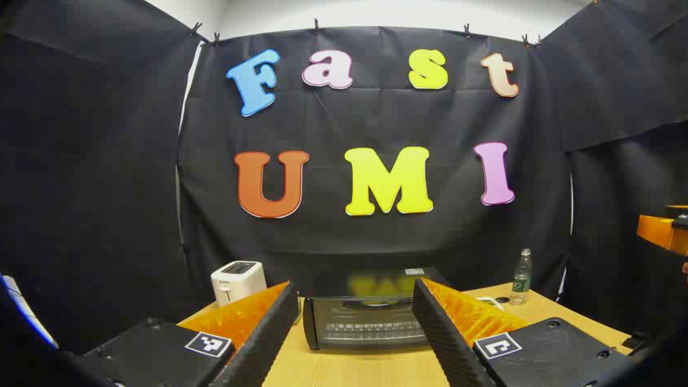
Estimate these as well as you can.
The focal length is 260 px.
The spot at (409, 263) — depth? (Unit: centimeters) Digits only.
88.8
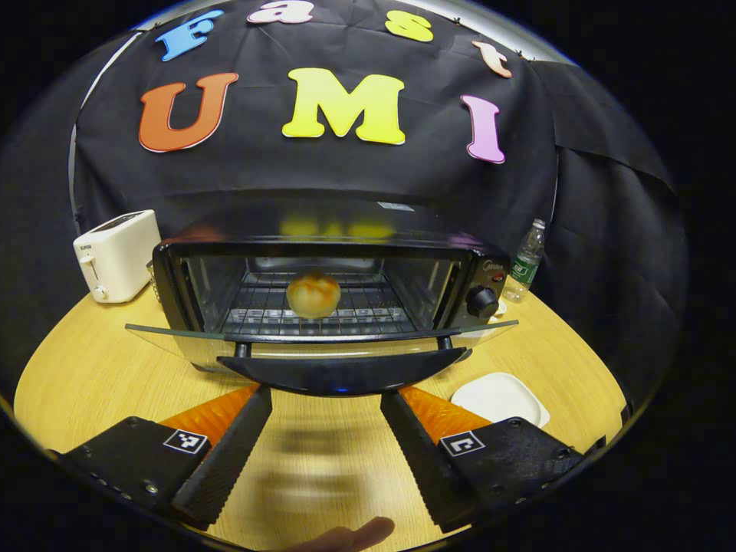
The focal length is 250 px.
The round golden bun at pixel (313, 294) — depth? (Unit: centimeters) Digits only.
25.8
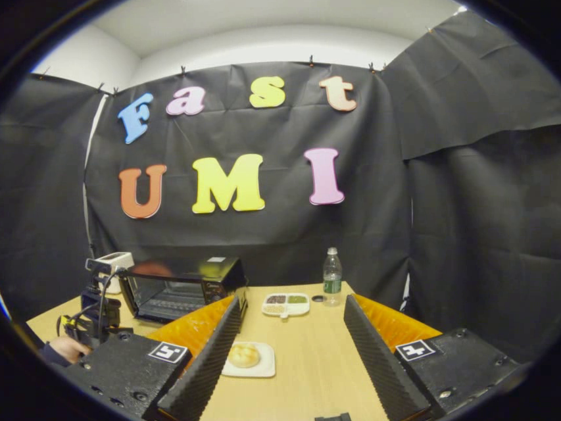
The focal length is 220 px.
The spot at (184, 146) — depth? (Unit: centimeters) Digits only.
96.4
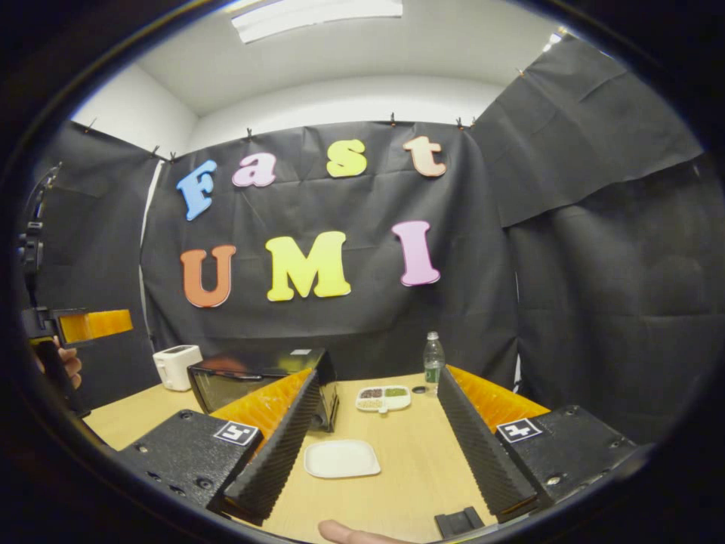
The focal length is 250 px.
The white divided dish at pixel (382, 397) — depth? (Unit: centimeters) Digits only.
63.2
